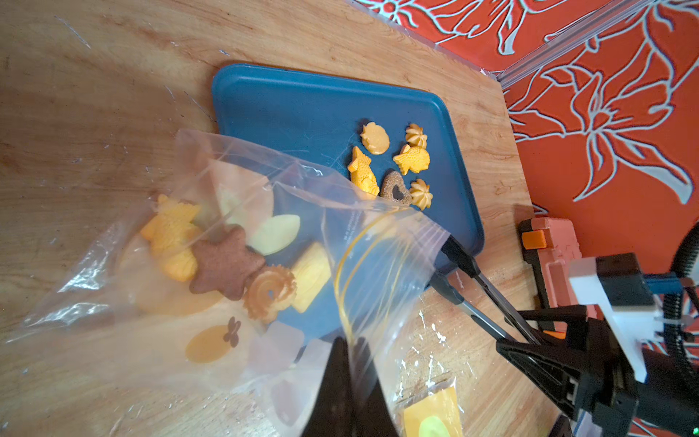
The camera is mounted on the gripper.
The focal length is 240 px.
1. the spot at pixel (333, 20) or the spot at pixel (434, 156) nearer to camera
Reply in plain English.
Of the spot at pixel (333, 20) and the spot at pixel (434, 156), the lower depth value goes to the spot at pixel (333, 20).
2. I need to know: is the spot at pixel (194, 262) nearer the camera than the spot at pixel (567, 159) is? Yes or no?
yes
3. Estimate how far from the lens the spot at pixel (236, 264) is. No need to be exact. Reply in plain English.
Relative to the camera, the spot at pixel (236, 264) sits at a depth of 7 inches.
